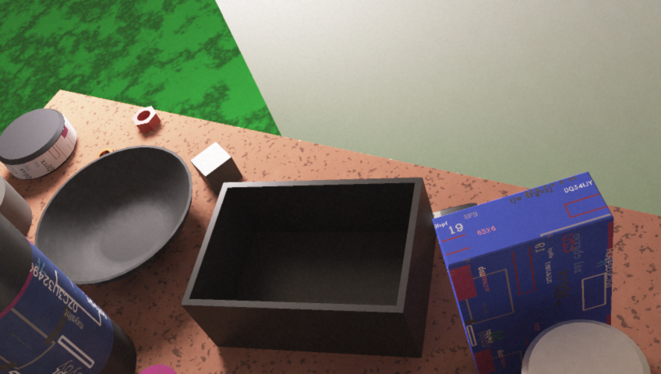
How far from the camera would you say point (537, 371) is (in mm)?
391

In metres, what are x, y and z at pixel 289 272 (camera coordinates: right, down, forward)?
(-0.036, 0.075, 0.629)

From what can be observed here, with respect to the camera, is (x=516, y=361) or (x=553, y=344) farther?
(x=516, y=361)

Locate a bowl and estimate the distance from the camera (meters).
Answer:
(116, 214), 0.734 meters

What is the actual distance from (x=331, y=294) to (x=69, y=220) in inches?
11.58

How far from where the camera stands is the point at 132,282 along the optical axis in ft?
2.219

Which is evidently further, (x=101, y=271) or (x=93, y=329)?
(x=101, y=271)

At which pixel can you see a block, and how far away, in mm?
(216, 167), 695 mm

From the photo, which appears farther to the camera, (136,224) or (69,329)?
(136,224)

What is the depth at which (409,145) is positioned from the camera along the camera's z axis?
120.7 centimetres

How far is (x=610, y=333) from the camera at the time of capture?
0.393 metres

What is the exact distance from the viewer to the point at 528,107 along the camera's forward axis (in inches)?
39.45

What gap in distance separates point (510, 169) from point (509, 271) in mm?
758

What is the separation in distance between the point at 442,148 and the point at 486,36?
0.892 ft

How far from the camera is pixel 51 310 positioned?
519 millimetres

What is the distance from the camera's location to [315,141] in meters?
1.338

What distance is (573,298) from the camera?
1.417ft

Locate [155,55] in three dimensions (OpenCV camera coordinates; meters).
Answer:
(-0.598, -0.449, 2.463)

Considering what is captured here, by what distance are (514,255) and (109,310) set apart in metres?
0.416
